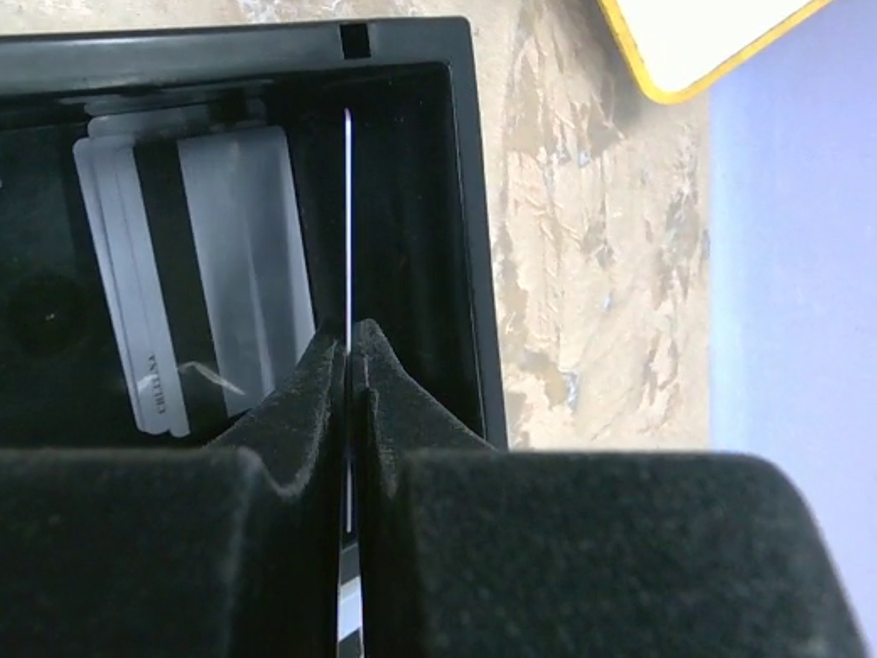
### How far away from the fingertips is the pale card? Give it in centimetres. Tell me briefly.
Roughly 6.4 cm.

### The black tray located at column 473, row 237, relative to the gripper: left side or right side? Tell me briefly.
Right!

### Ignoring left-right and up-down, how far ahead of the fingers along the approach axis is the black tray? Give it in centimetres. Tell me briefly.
Around 2.2 cm to go.

